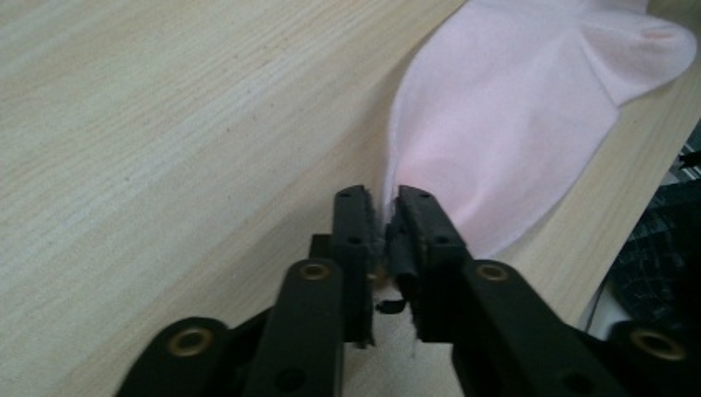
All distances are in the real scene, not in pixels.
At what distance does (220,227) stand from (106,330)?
0.04m

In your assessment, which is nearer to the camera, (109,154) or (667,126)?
(109,154)

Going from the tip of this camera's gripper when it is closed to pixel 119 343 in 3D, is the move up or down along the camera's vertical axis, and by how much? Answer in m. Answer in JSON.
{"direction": "down", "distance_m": 0.032}

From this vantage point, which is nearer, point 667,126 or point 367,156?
point 367,156

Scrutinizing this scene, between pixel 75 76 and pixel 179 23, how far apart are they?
0.04 meters

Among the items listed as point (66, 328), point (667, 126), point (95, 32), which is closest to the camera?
point (66, 328)

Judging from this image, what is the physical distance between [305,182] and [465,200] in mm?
53

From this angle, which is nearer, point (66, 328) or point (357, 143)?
point (66, 328)

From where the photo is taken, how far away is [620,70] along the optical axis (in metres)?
0.16

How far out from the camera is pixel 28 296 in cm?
9.7

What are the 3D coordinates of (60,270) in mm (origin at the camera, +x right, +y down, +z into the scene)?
(-81, 20, 100)

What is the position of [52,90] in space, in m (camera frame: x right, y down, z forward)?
(-0.094, -0.034, 0.112)

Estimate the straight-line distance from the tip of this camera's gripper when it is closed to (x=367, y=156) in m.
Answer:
0.03

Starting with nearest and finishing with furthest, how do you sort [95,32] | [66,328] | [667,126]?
1. [66,328]
2. [95,32]
3. [667,126]

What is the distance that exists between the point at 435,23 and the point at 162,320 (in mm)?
150

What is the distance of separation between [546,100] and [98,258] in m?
0.16

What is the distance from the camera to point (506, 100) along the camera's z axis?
134 millimetres

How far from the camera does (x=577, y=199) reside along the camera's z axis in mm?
143

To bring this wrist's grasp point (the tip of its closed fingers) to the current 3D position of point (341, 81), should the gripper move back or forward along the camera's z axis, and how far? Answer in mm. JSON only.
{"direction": "forward", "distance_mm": 21}

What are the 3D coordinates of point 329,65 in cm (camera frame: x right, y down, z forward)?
(-0.8, -5.1, 13.6)

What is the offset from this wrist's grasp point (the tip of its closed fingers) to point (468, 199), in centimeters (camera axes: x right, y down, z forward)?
(2.9, -0.7, 0.4)

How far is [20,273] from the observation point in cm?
9.7

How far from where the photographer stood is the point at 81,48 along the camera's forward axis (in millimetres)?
117

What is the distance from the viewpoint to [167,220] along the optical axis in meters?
0.11

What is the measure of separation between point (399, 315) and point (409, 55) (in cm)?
10.0

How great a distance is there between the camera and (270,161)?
121 mm

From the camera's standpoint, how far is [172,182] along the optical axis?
11.2 cm
